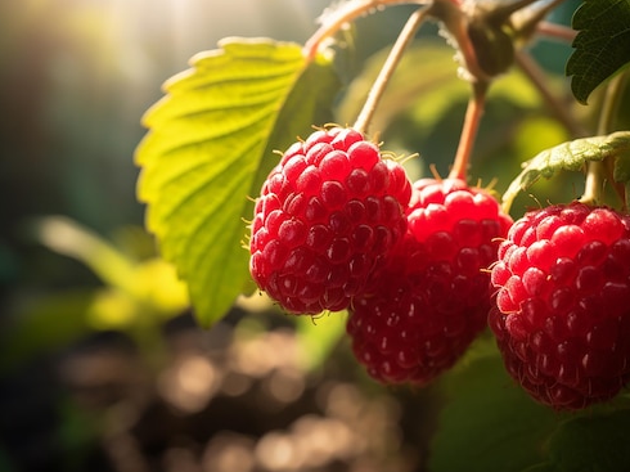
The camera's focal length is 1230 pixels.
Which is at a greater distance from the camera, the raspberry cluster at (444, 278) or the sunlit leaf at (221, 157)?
The sunlit leaf

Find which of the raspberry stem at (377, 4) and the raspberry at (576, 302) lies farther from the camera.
The raspberry stem

